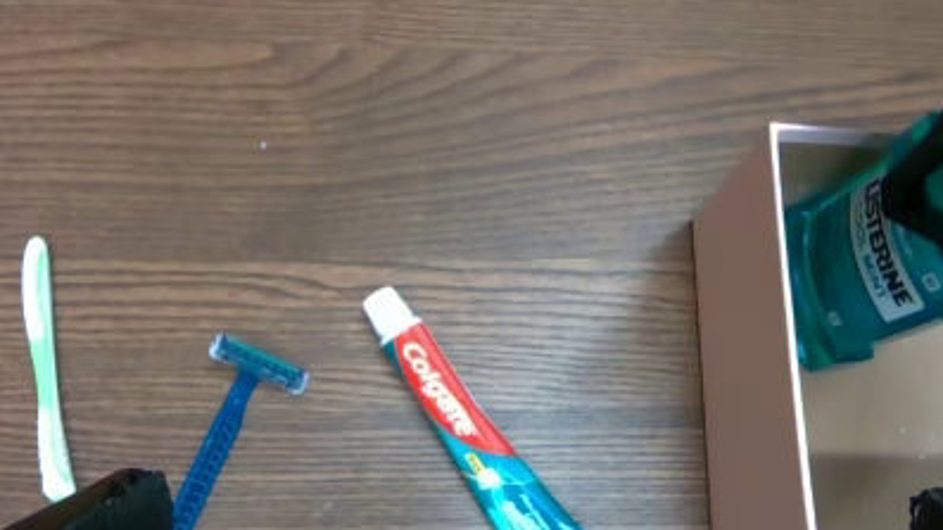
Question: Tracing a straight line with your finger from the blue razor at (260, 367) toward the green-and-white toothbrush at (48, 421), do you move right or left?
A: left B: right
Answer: A

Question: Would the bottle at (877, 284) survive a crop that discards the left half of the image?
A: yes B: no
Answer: A

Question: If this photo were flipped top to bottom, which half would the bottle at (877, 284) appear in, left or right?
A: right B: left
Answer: A

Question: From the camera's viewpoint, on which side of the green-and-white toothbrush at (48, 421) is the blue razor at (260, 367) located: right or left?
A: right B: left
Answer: A

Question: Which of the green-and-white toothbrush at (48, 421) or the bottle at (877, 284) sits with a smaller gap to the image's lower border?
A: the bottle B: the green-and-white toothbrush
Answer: B

